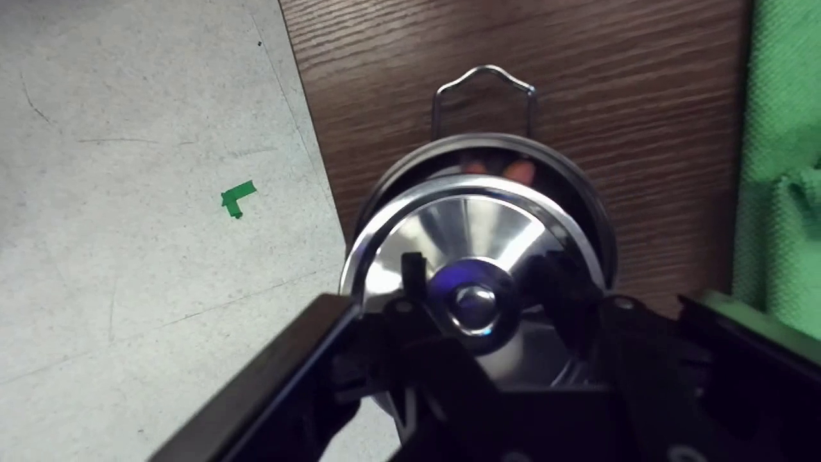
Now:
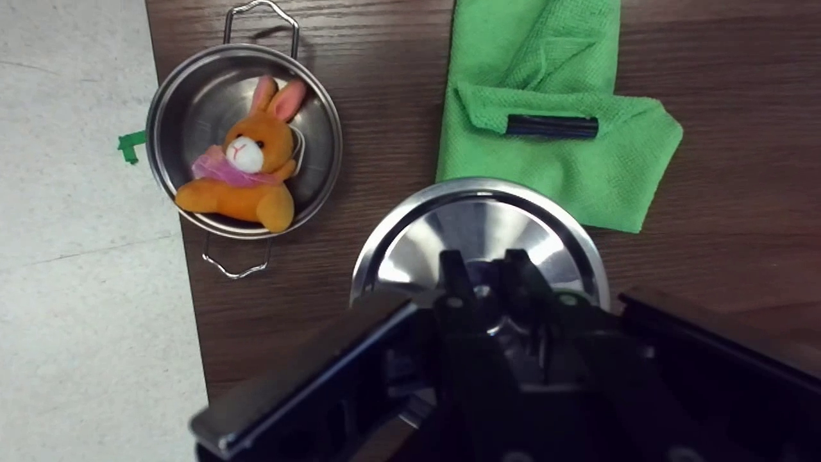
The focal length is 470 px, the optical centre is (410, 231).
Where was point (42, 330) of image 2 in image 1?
[179, 387]
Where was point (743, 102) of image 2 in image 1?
out of view
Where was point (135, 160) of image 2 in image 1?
[239, 214]
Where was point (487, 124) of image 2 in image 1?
out of view
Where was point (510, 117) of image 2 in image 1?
out of view
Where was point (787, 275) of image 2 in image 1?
out of view
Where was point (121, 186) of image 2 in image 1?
[230, 241]
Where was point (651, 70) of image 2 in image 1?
out of view
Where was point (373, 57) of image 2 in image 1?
[626, 142]
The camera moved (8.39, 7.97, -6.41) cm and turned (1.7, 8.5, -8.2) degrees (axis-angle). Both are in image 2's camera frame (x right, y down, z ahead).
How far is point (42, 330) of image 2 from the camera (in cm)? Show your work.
Match in image 1: (179, 387)
Lens distortion: small
Corrected for the turn = (179, 387) rotated by (-1.7, -8.5, 8.2) degrees = (58, 375)
Shift in y = 375 - 330 = 45 px
Pixels from centre = 375 - 231 = 144 px
Depth = (focal length × move down - pixels from centre × move ahead) / shift = (470 × 7.97 - 144 × (-6.41)) / 45 = (3745.9 - (-923.04)) / 45 = 4668.94 / 45 = 103.8 cm
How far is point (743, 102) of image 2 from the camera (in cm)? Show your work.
Match in image 1: out of view, so can't triangulate
Depth by eye ≈ 28.6 cm
